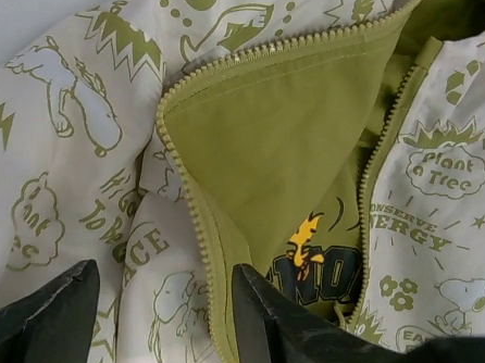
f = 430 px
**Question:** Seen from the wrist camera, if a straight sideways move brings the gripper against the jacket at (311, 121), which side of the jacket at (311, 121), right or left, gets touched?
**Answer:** left

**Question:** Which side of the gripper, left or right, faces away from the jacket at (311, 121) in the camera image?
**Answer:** left

